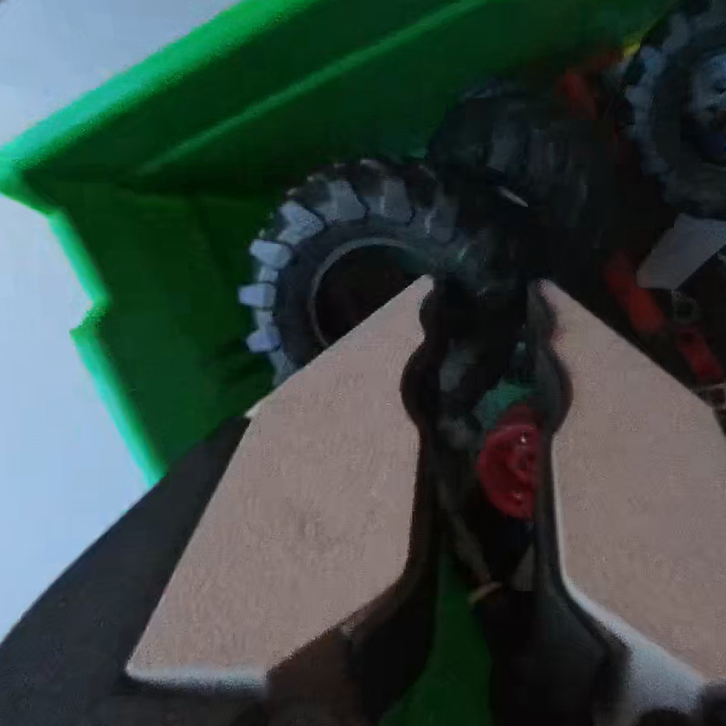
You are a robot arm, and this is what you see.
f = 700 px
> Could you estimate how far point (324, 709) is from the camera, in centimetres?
In this image, the depth of point (324, 709) is roughly 6.3 cm.
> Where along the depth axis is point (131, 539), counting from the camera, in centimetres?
From where the picture was taken, point (131, 539) is about 8.4 cm away.
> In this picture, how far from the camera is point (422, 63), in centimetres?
Relative to the camera, point (422, 63) sits at a depth of 15.6 cm.
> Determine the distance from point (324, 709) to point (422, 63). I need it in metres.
The 3D distance between point (324, 709) and point (422, 63) comes to 0.136 m.
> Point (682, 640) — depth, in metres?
The estimated depth of point (682, 640) from the camera is 0.063 m.
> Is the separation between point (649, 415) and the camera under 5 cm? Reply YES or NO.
NO
